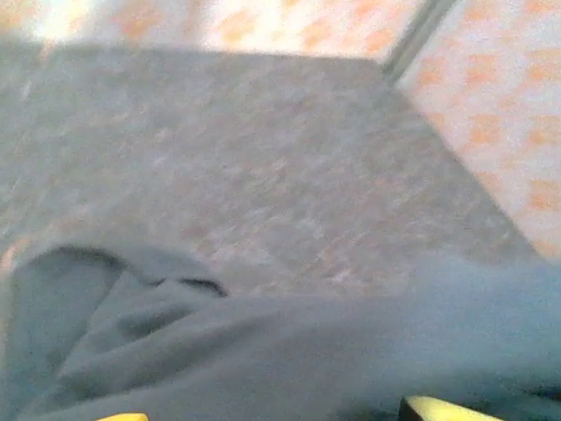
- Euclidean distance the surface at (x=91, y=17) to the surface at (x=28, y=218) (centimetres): 27
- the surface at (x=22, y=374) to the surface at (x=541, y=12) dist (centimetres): 78
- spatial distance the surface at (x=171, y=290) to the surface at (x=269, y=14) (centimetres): 46
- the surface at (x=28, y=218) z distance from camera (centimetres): 41
